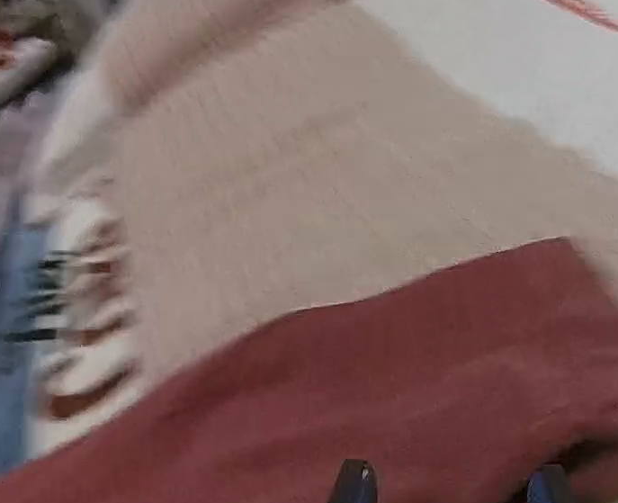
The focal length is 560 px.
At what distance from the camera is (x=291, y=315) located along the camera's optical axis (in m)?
0.231

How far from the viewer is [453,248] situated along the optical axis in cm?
23.9

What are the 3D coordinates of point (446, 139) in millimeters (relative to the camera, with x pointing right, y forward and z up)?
(74, 300, 63)

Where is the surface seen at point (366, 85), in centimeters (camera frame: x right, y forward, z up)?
(3.5, 36.3, 11.2)

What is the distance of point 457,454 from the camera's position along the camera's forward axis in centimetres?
14.9

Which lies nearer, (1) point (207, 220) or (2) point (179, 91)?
(1) point (207, 220)

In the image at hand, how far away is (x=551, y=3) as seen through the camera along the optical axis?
0.401m

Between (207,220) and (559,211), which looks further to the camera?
(207,220)

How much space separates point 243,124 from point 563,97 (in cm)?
21.0

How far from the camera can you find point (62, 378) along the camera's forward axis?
0.370 meters

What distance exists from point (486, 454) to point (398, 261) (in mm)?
117

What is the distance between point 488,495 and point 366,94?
0.924ft

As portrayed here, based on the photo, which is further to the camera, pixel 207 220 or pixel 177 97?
pixel 177 97

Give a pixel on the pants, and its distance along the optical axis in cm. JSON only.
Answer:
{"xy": [420, 391], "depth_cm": 17.9}

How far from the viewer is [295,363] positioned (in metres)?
0.215

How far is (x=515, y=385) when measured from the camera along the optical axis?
0.156 metres

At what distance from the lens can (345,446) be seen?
6.95 inches

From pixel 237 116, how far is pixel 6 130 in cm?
73.7
